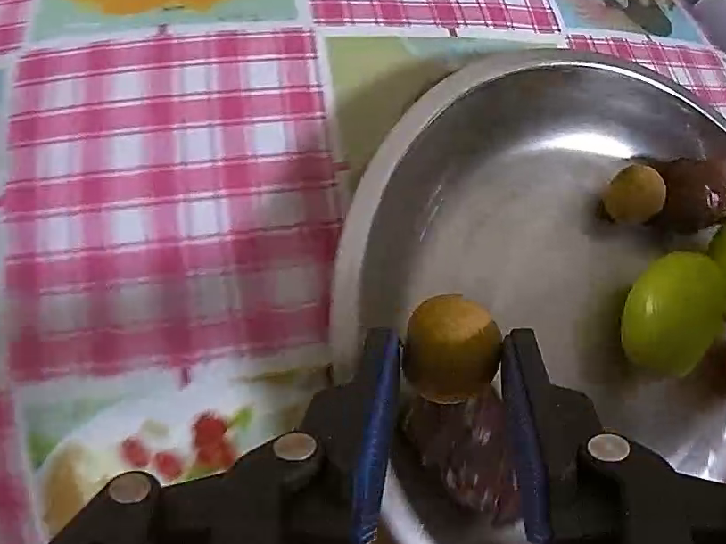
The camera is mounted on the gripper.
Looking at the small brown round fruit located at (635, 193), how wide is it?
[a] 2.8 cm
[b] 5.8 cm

a

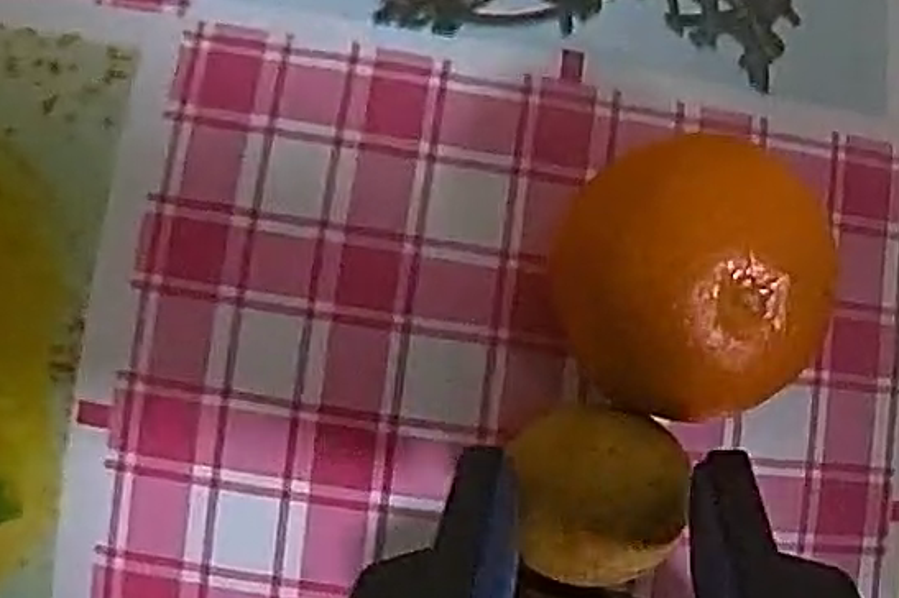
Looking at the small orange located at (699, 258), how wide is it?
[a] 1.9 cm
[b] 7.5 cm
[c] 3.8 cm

c

